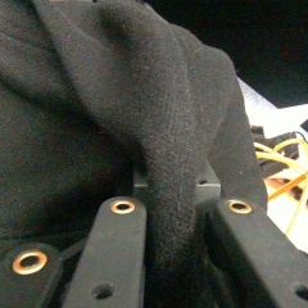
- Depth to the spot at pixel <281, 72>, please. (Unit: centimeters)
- 142 cm
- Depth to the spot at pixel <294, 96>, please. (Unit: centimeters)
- 145 cm
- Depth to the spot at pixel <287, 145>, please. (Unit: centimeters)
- 47 cm
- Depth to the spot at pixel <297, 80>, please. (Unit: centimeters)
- 139 cm
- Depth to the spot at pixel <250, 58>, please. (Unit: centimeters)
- 149 cm
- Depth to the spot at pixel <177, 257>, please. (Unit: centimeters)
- 8 cm
